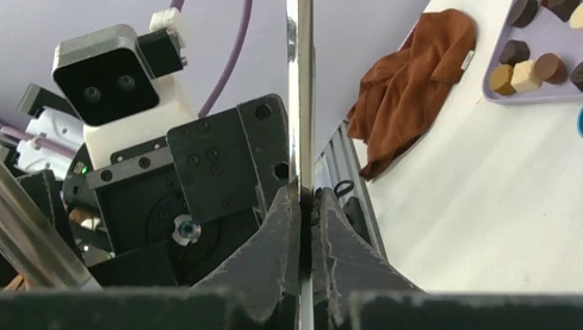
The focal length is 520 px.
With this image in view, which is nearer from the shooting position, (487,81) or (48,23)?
(487,81)

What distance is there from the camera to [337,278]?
82 millimetres

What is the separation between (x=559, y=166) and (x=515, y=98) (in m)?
0.102

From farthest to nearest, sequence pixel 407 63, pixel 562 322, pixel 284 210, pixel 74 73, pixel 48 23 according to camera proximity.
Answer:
1. pixel 48 23
2. pixel 407 63
3. pixel 74 73
4. pixel 284 210
5. pixel 562 322

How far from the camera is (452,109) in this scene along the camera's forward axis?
60.0cm

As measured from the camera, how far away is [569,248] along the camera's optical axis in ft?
1.242

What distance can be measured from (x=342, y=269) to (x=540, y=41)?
487 millimetres

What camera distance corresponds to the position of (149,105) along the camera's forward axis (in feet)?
0.895

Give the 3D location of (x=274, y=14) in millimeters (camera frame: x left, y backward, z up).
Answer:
(26, -816, 241)

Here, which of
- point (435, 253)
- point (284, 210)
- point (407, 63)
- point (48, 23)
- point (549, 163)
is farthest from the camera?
point (48, 23)

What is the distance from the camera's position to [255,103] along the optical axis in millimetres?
248

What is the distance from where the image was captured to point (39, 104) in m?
0.489

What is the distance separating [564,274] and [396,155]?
1.076 feet

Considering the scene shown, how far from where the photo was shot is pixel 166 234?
0.878 ft

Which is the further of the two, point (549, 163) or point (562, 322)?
point (549, 163)

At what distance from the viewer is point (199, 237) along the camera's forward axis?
0.868 ft

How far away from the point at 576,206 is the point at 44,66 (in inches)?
31.22

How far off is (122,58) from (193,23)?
1.954 feet

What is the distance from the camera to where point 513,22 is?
1.723ft

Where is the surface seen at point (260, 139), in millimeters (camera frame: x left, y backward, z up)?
(14, -243, 12)

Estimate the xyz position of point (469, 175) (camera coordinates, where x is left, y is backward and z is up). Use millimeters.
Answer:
(-183, -523, -11)

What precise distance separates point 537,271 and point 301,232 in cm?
35.4

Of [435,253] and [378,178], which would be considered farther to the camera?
[378,178]
